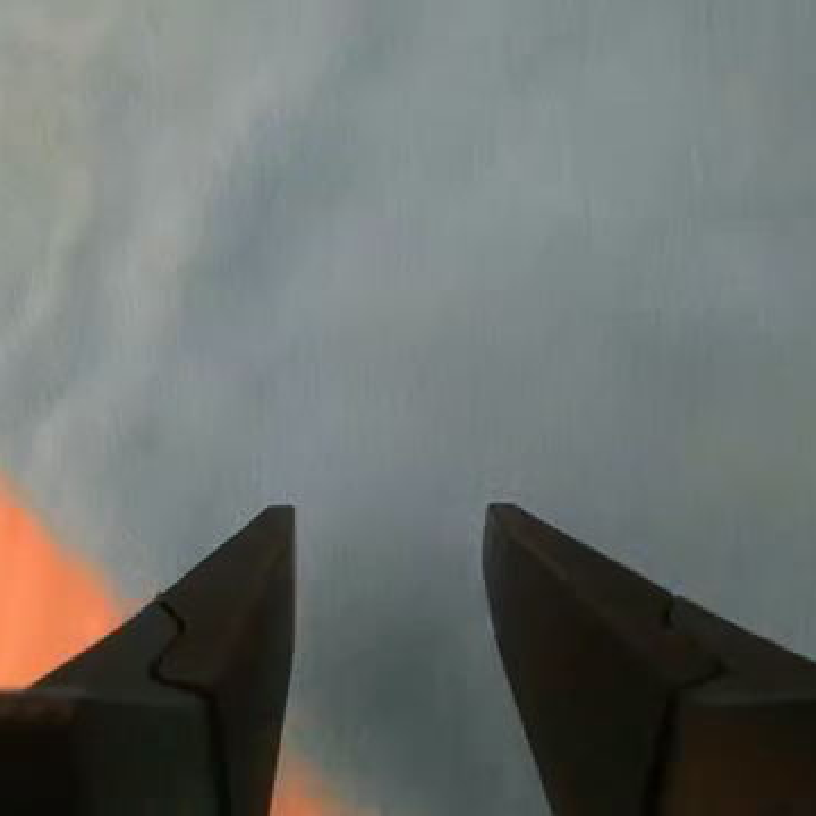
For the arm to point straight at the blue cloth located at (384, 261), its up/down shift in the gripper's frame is 3.6 cm up.
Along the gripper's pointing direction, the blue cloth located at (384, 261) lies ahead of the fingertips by 4.0 cm.
